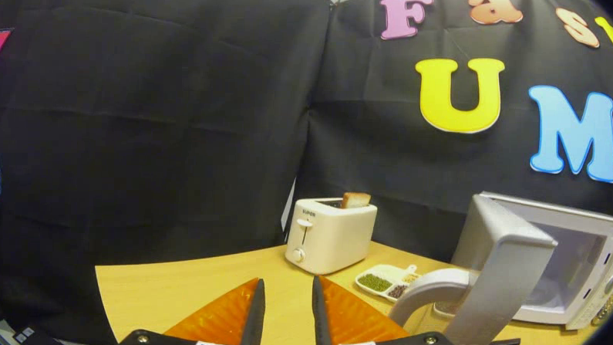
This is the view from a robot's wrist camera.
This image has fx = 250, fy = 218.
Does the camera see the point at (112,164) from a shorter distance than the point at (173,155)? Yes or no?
Yes.

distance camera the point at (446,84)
0.673 m.

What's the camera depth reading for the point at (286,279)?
0.431 m.

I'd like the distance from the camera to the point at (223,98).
0.740 m.

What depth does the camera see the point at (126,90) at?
0.522 m.

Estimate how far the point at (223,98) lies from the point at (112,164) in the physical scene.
0.409 m.

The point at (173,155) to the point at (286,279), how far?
0.503 m.

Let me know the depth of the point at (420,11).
0.747 m.

